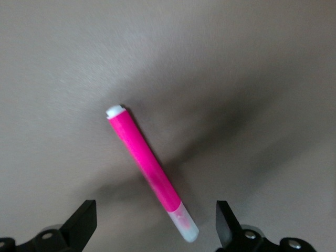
**Tell me the horizontal and vertical moves to align the end effector with the pink marker @ (149,170).
(A) 0.5 centimetres left, 3.0 centimetres up
(B) 0.5 centimetres left, 3.0 centimetres down**
(A) 0.5 centimetres left, 3.0 centimetres up

**How far from the camera would you say the pink marker @ (149,170) is?
(A) 42.8 centimetres
(B) 70.5 centimetres
(C) 26.0 centimetres
(D) 15.8 centimetres**
(D) 15.8 centimetres

